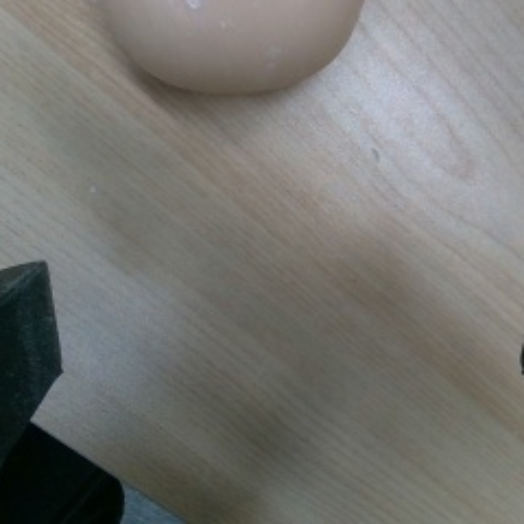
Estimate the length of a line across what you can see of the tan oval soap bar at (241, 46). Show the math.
Physical size ≈ 4.7 cm
Edge pixels: (121, 46), (341, 46)
Size in the image = 341 − 121 = 220 px
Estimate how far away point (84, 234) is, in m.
0.116
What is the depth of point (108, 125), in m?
0.111
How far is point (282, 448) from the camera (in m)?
0.131
